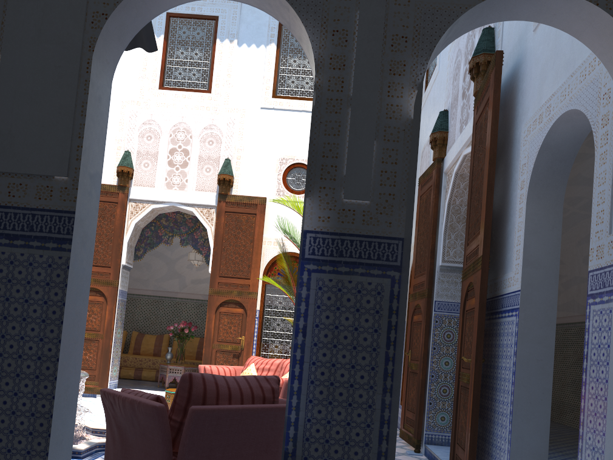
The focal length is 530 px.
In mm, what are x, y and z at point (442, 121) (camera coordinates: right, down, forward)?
(1169, -922, 4786)

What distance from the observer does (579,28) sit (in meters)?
1.74

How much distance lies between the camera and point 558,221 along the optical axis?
2.63 meters

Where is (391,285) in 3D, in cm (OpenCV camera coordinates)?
(26, 17, 163)

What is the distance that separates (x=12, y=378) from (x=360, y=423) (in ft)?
3.55

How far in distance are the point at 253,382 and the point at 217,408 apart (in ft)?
1.02

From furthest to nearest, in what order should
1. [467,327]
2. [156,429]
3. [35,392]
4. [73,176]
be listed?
[467,327], [156,429], [73,176], [35,392]

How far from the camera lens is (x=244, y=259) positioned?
6284 mm

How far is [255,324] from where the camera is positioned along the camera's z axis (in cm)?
617

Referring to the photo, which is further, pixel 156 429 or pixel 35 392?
pixel 156 429

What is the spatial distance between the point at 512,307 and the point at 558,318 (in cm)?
522

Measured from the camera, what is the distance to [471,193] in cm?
340

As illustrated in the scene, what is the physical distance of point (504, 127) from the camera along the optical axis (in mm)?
3197

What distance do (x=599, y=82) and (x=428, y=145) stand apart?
3584 mm

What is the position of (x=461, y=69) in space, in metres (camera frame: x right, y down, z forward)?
(1.24, -1.26, 4.50)

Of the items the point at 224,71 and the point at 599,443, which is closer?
the point at 599,443

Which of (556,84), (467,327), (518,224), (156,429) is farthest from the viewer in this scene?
(467,327)

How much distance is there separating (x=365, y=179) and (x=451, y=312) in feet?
9.94

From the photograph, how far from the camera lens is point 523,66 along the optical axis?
3.00 meters

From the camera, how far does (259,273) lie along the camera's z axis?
6.24 meters

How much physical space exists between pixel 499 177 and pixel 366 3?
5.52 ft

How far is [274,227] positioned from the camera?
21.1 feet

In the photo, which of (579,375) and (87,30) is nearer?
(87,30)
